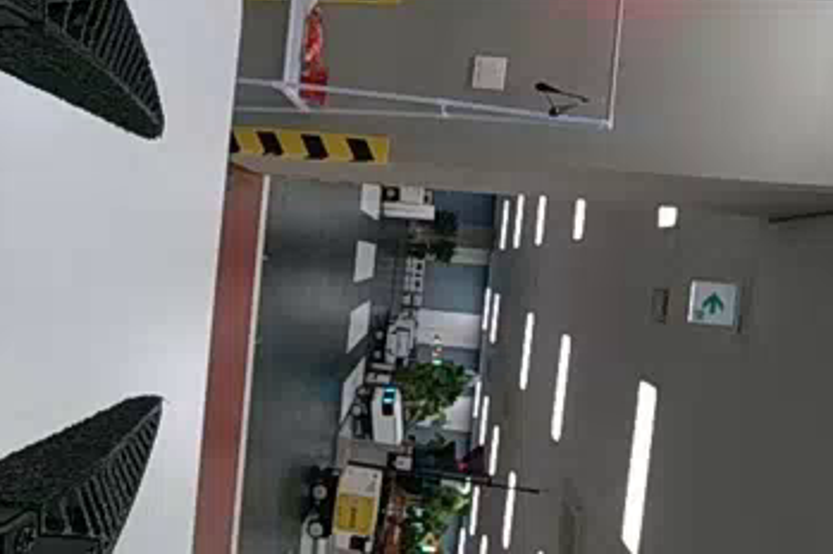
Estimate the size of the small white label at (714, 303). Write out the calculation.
Physical size ≈ 24.0 cm
Edges: (691, 301), (739, 306)
Size in pixels = √((739 − 691)² + (306 − 301)²) = 48 px
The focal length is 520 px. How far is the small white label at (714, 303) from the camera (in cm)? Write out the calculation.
Depth = focal length × physical size ÷ size in pixels = 520 × 24.0 ÷ 48 = 260.0 cm
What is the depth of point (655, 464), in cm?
358.0
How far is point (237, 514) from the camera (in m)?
3.18
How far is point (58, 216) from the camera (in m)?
0.31
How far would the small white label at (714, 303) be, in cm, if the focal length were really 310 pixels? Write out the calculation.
Depth = focal length × physical size ÷ size in pixels = 310 × 24.0 ÷ 48 = 155.0 cm
